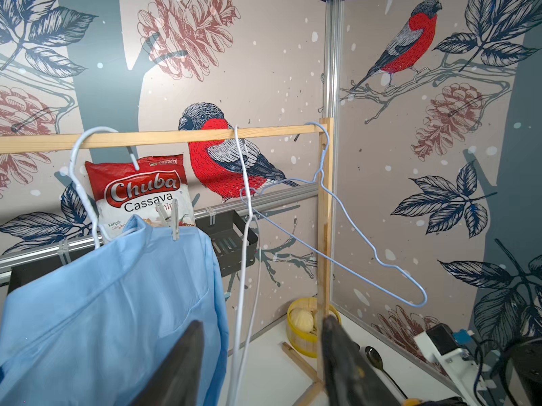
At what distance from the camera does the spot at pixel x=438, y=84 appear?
55.0 centimeters.
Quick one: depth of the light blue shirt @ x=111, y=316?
19.9 centimeters.
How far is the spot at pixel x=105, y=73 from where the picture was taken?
41.0 centimeters.
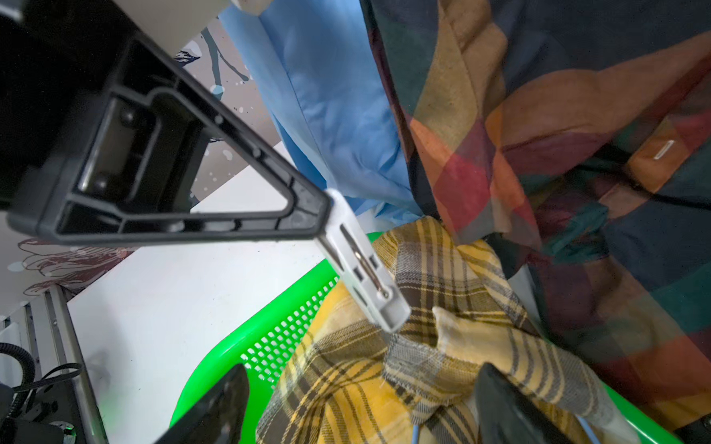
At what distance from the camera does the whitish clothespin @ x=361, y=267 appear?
10.2 centimeters.
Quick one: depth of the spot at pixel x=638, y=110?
16.6 centimeters.
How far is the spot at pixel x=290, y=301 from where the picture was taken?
26.8 centimeters.
